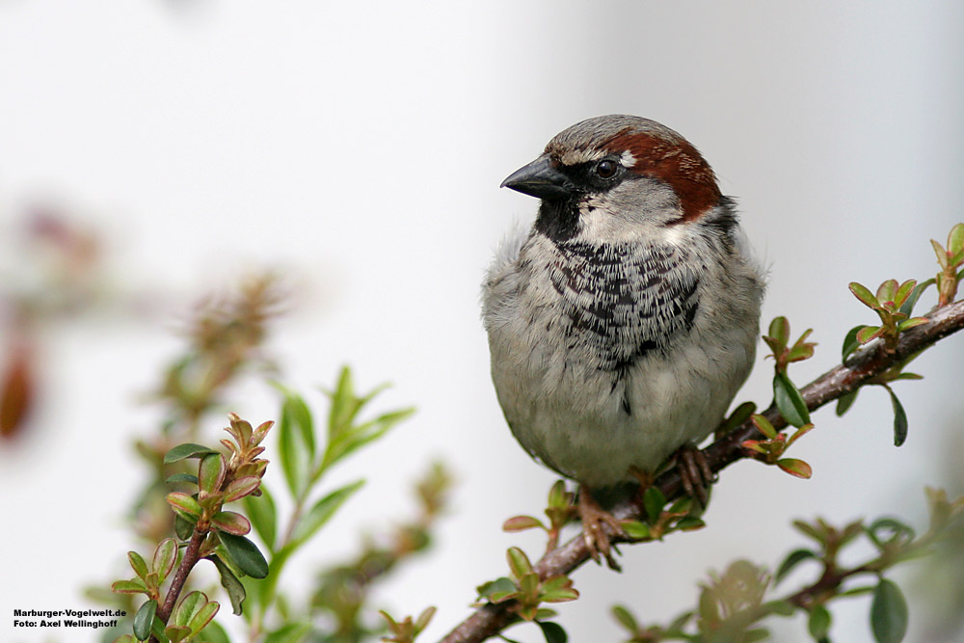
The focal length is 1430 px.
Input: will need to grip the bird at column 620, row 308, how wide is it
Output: 55 millimetres
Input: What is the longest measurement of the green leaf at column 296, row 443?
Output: 17 millimetres
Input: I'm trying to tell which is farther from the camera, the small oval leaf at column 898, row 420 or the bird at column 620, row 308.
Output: the bird
